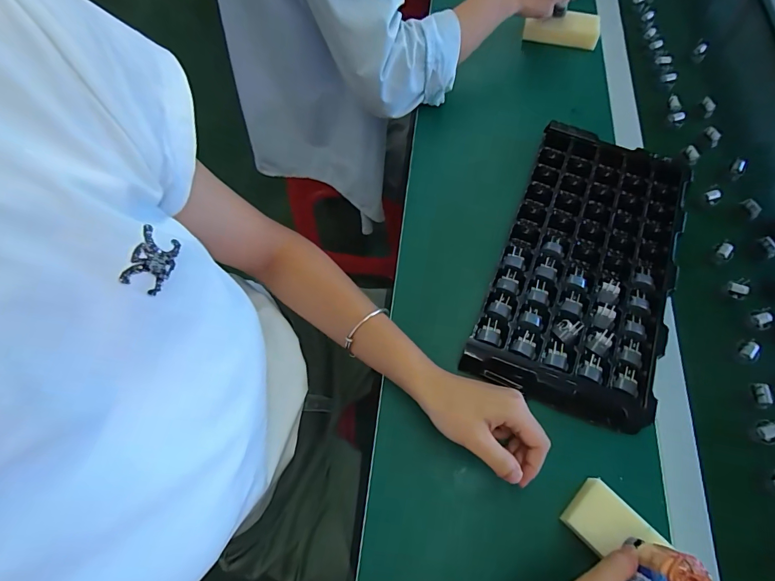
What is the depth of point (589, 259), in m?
0.46
